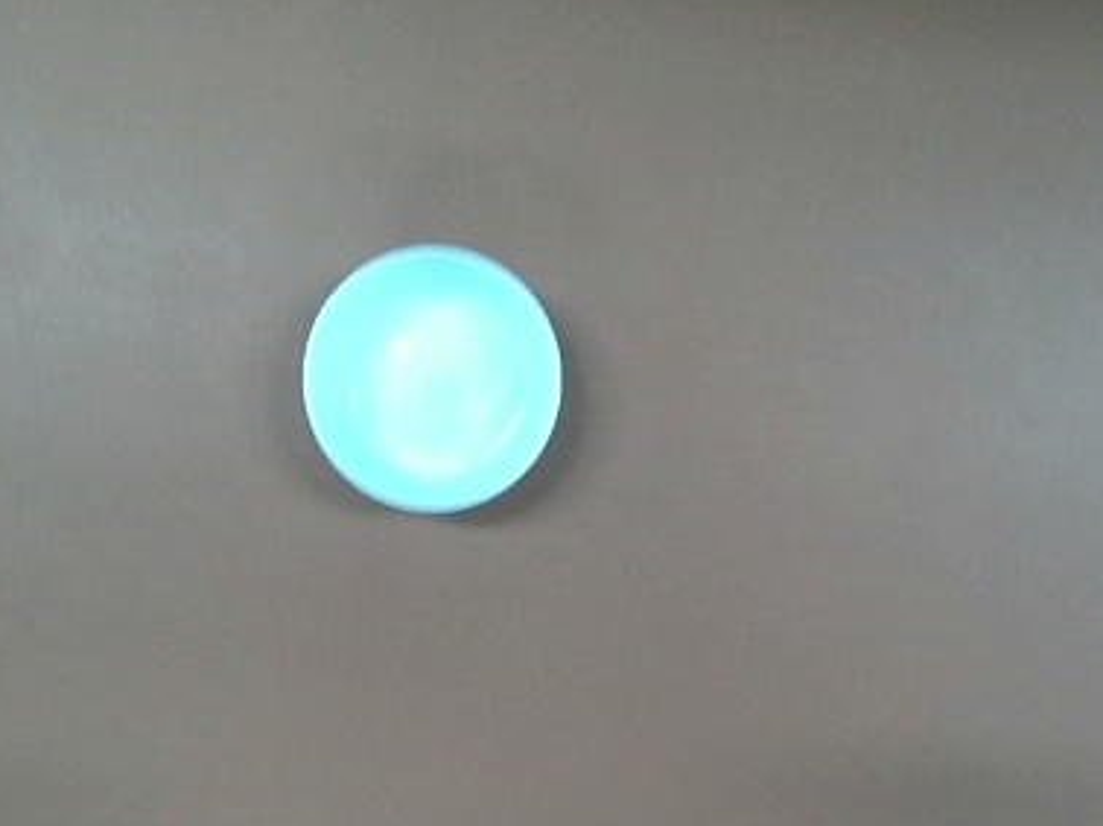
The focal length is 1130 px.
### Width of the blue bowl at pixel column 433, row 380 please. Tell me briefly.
0.123 m or so.

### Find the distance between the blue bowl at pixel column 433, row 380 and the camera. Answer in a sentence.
I'd say 0.549 m.

